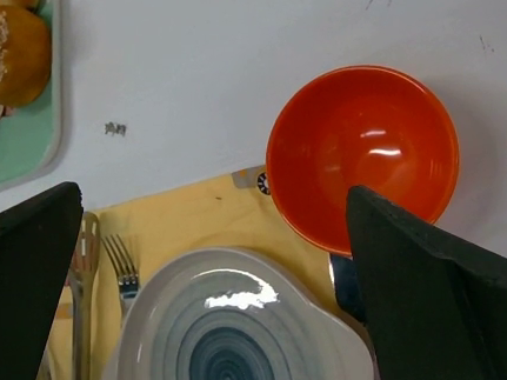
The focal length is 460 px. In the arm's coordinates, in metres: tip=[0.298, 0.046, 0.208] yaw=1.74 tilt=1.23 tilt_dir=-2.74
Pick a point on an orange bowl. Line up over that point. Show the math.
Orange bowl: pixel (366, 126)
Where the gripper would land: (377, 235)
Offset right in the image: about 0.007 m (measured parallel to the ground, though from here the point appears left of the landing spot)
Offset up in the image: about 0.065 m
Image right, in the arm's axes = (cos(yaw), sin(yaw)) = (cos(1.74), sin(1.74)) = (-0.168, 0.986)
Image up, in the arm's axes = (-sin(yaw), cos(yaw)) = (-0.986, -0.168)
Move = offset right * image right + offset up * image up = 0.007 * (-0.168, 0.986) + 0.065 * (-0.986, -0.168) = (-0.065, -0.004) m
New position = tip + move = (0.298, 0.046) + (-0.065, -0.004) = (0.233, 0.042) m
Distance to move = sqrt((-0.065)^2 + (-0.004)^2) = 0.065 m
Lined up before moving (within 0.02 m)? 0.065 >= 0.02, so no
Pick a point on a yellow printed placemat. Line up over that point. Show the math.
Yellow printed placemat: pixel (227, 210)
Where the gripper would land: (377, 235)
Offset right in the image: about -0.114 m
Offset up in the image: about 0.023 m
Image right, in the arm's axes = (cos(yaw), sin(yaw)) = (cos(1.74), sin(1.74)) = (-0.168, 0.986)
Image up, in the arm's axes = (-sin(yaw), cos(yaw)) = (-0.986, -0.168)
Move = offset right * image right + offset up * image up = -0.114 * (-0.168, 0.986) + 0.023 * (-0.986, -0.168) = (-0.004, -0.116) m
New position = tip + move = (0.298, 0.046) + (-0.004, -0.116) = (0.294, -0.070) m
Distance to move = sqrt((-0.004)^2 + (-0.116)^2) = 0.116 m
Lined up before moving (within 0.02 m)? 0.116 >= 0.02, so no
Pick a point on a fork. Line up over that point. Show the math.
Fork: pixel (122, 265)
Where the gripper would land: (377, 235)
Offset right in the image: about -0.222 m
Offset up in the image: about -0.018 m
Image right, in the arm's axes = (cos(yaw), sin(yaw)) = (cos(1.74), sin(1.74)) = (-0.168, 0.986)
Image up, in the arm's axes = (-sin(yaw), cos(yaw)) = (-0.986, -0.168)
Move = offset right * image right + offset up * image up = -0.222 * (-0.168, 0.986) + (-0.018) * (-0.986, -0.168) = (0.055, -0.216) m
New position = tip + move = (0.298, 0.046) + (0.055, -0.216) = (0.353, -0.170) m
Distance to move = sqrt(0.055^2 + (-0.216)^2) = 0.223 m
Lined up before moving (within 0.02 m)? 0.223 >= 0.02, so no
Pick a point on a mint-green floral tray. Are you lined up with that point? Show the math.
Mint-green floral tray: pixel (26, 133)
Where the gripper would land: (377, 235)
Offset right in the image: about -0.376 m
Offset up in the image: about 0.125 m
Image right, in the arm's axes = (cos(yaw), sin(yaw)) = (cos(1.74), sin(1.74)) = (-0.168, 0.986)
Image up, in the arm's axes = (-sin(yaw), cos(yaw)) = (-0.986, -0.168)
Move = offset right * image right + offset up * image up = -0.376 * (-0.168, 0.986) + 0.125 * (-0.986, -0.168) = (-0.060, -0.392) m
New position = tip + move = (0.298, 0.046) + (-0.060, -0.392) = (0.238, -0.346) m
Distance to move = sqrt((-0.060)^2 + (-0.392)^2) = 0.397 m
Lined up (within 0.02 m)? 0.397 >= 0.02, so no
